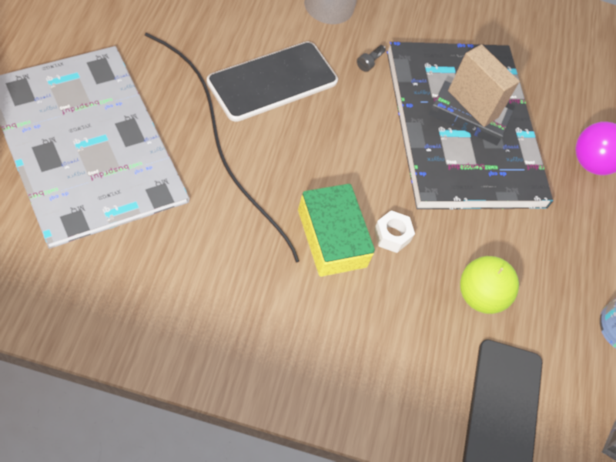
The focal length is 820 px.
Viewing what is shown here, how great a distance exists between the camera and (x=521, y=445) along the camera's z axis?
854 mm

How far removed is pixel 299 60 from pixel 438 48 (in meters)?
0.190

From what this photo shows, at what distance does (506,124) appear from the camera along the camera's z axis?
1.023m

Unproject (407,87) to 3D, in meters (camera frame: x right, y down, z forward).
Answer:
(0.128, -0.184, 1.056)

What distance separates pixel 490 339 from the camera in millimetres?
910

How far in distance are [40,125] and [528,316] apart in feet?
1.977

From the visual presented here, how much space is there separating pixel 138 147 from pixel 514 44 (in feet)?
1.796

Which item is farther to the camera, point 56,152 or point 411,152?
point 411,152

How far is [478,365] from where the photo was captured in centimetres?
89.2

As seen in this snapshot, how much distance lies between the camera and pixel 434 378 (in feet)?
2.903

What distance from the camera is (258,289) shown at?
904 mm

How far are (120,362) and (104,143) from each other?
265 millimetres

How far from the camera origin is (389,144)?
1031 millimetres

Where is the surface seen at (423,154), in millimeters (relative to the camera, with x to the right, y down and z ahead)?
(142, -94, 1007)

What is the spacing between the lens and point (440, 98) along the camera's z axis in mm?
1028

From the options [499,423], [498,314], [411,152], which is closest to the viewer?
[499,423]

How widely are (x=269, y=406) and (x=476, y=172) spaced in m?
0.388

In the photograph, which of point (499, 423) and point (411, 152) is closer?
point (499, 423)

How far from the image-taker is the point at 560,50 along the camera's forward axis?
3.803 ft

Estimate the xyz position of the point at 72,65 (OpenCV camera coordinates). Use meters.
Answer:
(-0.286, -0.202, 1.002)

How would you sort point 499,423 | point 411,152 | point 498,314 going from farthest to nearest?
point 411,152
point 498,314
point 499,423

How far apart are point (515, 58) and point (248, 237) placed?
476 millimetres
